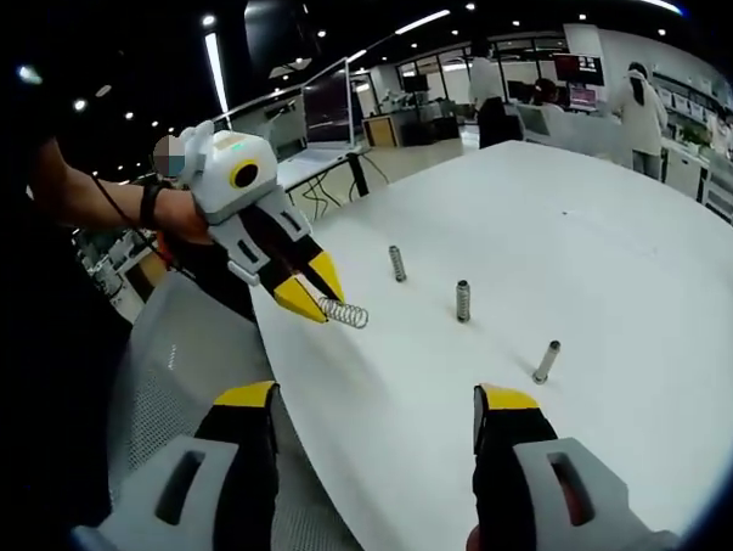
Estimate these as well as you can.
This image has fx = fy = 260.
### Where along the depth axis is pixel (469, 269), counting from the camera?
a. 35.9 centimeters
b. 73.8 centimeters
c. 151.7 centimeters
a

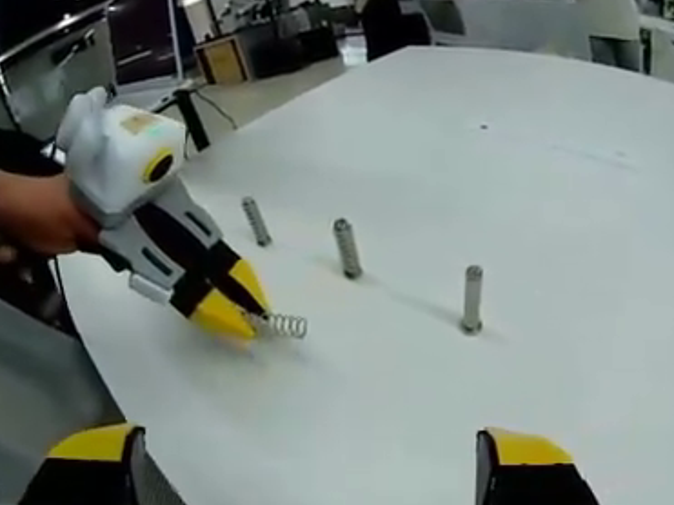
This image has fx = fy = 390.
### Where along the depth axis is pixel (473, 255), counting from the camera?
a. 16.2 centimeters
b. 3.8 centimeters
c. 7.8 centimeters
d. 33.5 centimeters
d

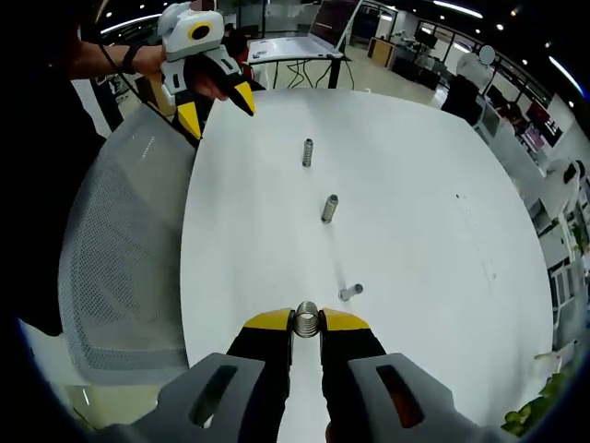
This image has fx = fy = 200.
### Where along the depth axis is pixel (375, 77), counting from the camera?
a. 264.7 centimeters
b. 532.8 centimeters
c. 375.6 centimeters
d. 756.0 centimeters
a

